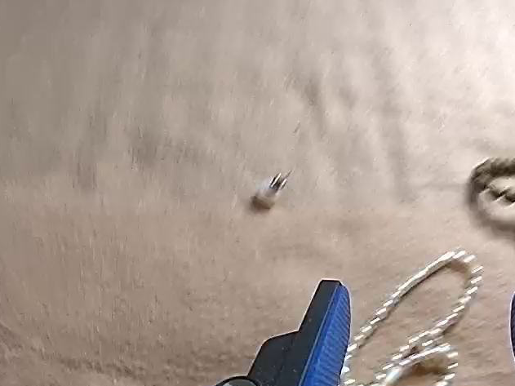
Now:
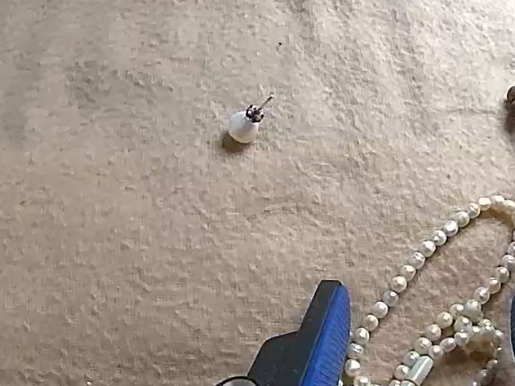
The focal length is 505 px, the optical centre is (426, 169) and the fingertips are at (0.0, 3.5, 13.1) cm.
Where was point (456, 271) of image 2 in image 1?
[423, 307]
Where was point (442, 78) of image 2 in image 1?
[422, 159]
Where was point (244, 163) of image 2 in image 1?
[268, 219]
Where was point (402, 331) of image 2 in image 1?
[381, 348]
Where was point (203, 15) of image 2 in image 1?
[237, 101]
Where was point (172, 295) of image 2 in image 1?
[212, 311]
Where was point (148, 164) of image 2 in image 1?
[196, 215]
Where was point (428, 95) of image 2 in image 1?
[410, 172]
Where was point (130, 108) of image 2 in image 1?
[181, 171]
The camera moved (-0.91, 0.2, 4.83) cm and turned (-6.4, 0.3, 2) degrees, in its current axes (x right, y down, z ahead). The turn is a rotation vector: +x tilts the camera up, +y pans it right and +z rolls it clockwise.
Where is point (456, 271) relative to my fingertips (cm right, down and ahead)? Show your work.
Match in image 1: (423, 307)
Lens distortion: small
Corrected for the turn = (423, 307) rotated by (6.4, -0.3, -2) degrees = (424, 248)
Disparity in x = 424 - 456 = -32 px
Pixels from centre = 424 - 426 = -2 px
Depth = (focal length · move right - pixels from centre · move ahead) / disparity = (505 · (-0.91) - (-2) · 4.83) / (-32) = (-459.55 - (-9.66)) / (-32) = -449.89 / (-32) = 14.1 cm
Right of the camera = (x - centre x) · depth / focal length = (456 - 426) · 14.1 / 505 = 0.8 cm
Down from the camera = (y - centre y) · depth / focal length = (271 - 169) · 14.1 / 505 = 2.8 cm
Offset = (right, down, depth) - fingertips = (0.8, 2.8, 14.1) - (0.0, 3.5, 13.1) = (0.8, -0.7, 1.0) cm
Between the fingers? maybe
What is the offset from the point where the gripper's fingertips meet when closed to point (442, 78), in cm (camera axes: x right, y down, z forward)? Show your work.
Match in image 1: (422, 159)
Lens distortion: small
Corrected for the turn = (422, 159) rotated by (6.4, -0.3, -2) degrees = (418, 102)
Disparity in x = 418 - 442 = -24 px
Pixels from centre = 418 - 426 = -8 px
Depth = (focal length · move right - pixels from centre · move ahead) / disparity = (505 · (-0.91) - (-8) · 4.83) / (-24) = (-459.55 - (-38.64)) / (-24) = -420.91 / (-24) = 17.5 cm
Right of the camera = (x - centre x) · depth / focal length = (442 - 426) · 17.5 / 505 = 0.6 cm
Down from the camera = (y - centre y) · depth / focal length = (78 - 169) · 17.5 / 505 = -3.2 cm
Offset = (right, down, depth) - fingertips = (0.6, -3.2, 17.5) - (0.0, 3.5, 13.1) = (0.6, -6.7, 4.4) cm
Between the fingers? no
